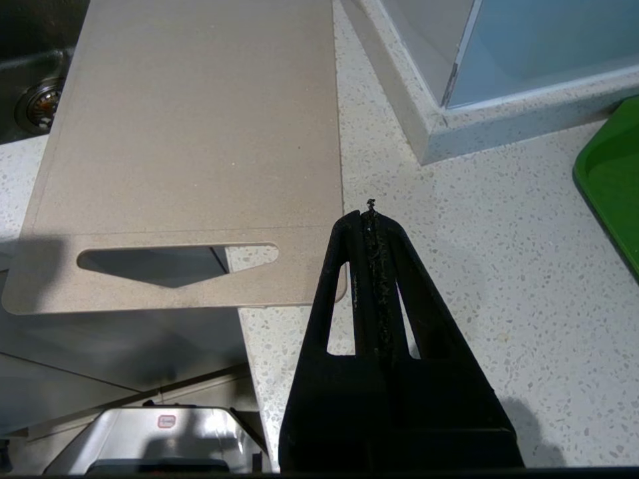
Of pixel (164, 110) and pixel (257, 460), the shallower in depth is pixel (164, 110).
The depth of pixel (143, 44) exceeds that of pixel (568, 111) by 7.1cm.
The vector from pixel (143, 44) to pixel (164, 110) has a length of 9.3cm.
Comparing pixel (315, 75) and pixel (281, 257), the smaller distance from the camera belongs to pixel (281, 257).
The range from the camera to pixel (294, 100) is 40.1cm.
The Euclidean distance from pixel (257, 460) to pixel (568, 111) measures 78.4cm.
